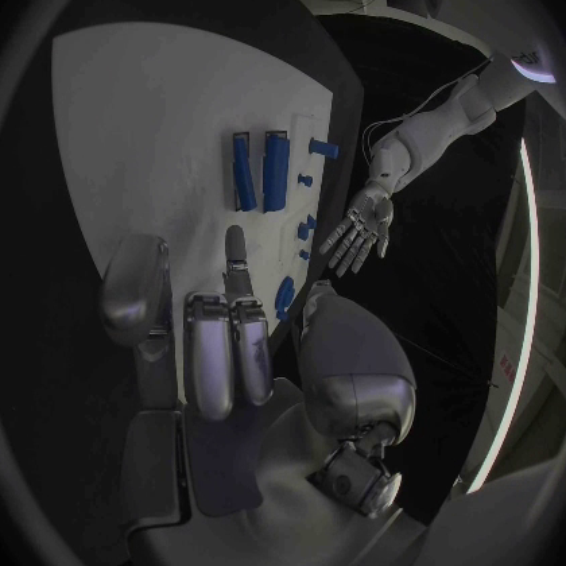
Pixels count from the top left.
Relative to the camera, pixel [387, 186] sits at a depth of 37.5cm.
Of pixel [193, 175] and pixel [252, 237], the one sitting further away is pixel [252, 237].
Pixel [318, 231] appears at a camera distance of 47.2cm.
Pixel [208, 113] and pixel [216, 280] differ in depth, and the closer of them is pixel [208, 113].
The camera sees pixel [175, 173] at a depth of 10.3cm.
